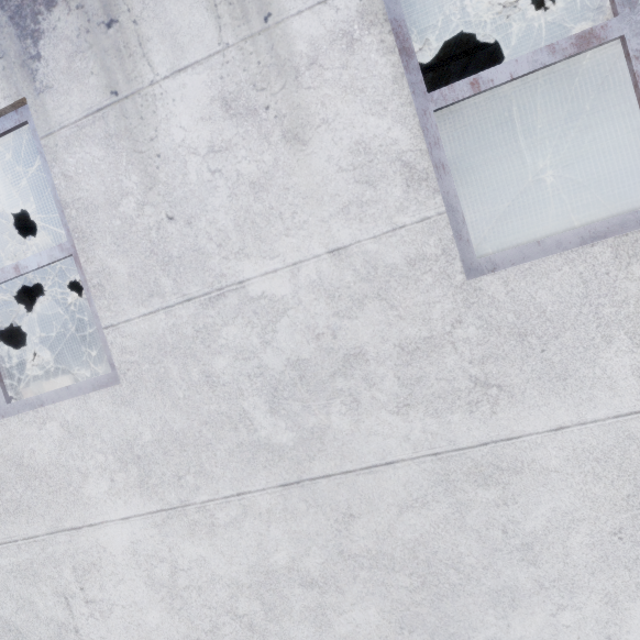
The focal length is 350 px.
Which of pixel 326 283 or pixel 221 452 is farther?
pixel 221 452

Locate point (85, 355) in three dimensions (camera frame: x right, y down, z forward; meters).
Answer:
(-6.89, 1.03, 10.27)

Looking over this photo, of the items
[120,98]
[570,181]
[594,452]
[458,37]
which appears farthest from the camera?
[570,181]

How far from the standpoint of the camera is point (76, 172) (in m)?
2.36

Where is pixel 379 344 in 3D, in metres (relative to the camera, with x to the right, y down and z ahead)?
(0.36, 0.15, 2.16)

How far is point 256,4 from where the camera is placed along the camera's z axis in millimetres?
2043

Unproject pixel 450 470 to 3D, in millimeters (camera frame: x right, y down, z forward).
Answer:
(791, 909, 2179)

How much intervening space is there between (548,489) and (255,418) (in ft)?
5.93

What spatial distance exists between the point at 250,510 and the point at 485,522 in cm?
150

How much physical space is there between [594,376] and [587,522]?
859 mm

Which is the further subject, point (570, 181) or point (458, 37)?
point (570, 181)

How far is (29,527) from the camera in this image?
278 cm

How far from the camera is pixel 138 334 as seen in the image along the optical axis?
95.6 inches

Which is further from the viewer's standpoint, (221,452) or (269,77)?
(221,452)

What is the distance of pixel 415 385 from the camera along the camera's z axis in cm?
216

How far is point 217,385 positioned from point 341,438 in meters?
0.89

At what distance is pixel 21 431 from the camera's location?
8.82 ft

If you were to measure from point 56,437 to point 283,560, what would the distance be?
1893 mm

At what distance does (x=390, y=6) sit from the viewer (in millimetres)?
1982

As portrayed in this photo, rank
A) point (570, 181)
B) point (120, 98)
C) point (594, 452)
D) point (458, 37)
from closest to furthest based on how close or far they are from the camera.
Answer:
point (594, 452) → point (120, 98) → point (458, 37) → point (570, 181)

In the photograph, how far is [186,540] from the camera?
8.37 ft

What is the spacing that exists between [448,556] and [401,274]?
1.78 m

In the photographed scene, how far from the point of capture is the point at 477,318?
6.72 ft
